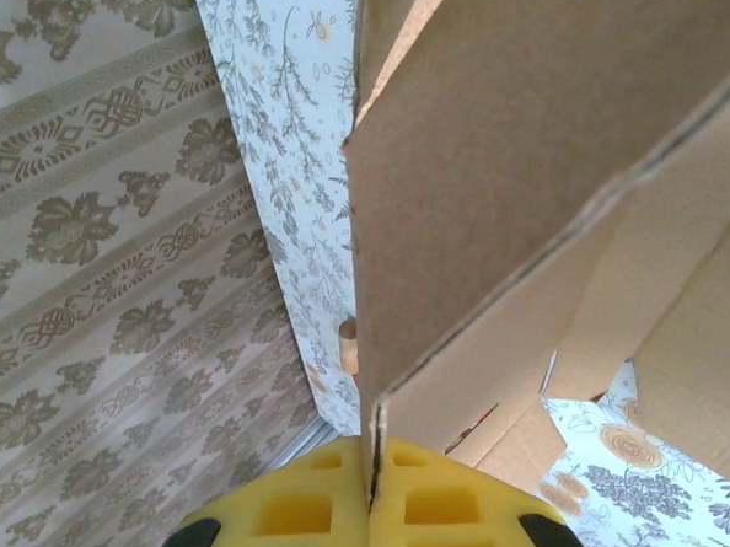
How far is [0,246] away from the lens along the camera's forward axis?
0.349 metres

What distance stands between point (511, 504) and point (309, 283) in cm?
47.7

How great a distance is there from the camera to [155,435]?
23.21 inches

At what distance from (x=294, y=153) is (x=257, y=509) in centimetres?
35.0

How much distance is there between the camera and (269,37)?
320mm

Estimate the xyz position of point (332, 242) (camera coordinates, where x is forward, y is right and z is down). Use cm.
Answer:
(43.7, -3.0, -2.8)

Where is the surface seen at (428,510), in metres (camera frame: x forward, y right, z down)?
(0.072, 0.010, 0.036)

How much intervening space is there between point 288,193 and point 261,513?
1.279 ft

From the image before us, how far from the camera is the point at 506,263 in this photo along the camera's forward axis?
6.1cm

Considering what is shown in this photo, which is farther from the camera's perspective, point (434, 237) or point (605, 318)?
point (605, 318)

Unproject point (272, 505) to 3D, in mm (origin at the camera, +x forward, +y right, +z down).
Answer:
(69, -13, 34)

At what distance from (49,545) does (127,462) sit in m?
0.116

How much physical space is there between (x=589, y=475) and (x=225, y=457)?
553mm

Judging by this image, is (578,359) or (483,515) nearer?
(483,515)

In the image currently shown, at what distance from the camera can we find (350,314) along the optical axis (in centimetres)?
50.6

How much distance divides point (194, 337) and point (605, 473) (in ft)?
1.430

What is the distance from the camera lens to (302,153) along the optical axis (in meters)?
0.379

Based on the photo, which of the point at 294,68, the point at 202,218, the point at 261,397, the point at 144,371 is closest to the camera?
the point at 294,68

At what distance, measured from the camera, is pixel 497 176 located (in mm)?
69

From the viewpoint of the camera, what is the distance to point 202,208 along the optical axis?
0.471 meters

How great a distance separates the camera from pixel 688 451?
25.9 cm

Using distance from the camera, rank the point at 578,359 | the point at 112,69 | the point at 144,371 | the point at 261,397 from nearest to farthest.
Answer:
the point at 578,359 → the point at 112,69 → the point at 144,371 → the point at 261,397

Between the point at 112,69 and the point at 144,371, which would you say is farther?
the point at 144,371
